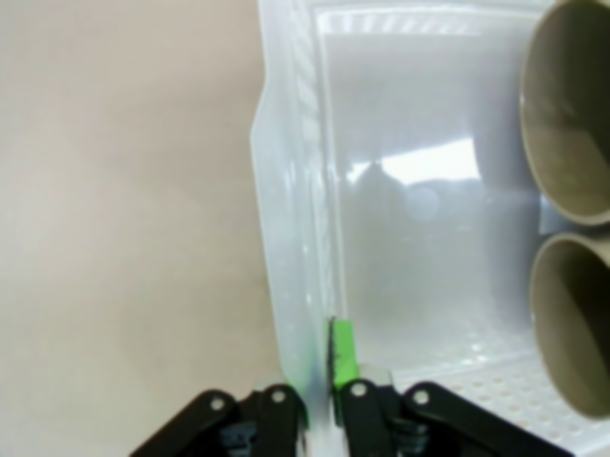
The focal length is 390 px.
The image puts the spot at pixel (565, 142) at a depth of 6.5 inches.
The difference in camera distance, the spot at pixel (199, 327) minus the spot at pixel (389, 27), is 1.6 inches.
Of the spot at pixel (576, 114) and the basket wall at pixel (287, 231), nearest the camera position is the basket wall at pixel (287, 231).
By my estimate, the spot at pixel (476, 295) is 8.1 inches from the camera.
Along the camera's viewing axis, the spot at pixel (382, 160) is 7.3 inches out.
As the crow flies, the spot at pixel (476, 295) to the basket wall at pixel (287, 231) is 5.9 inches.
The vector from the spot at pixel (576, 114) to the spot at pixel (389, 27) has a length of 4.1 inches.
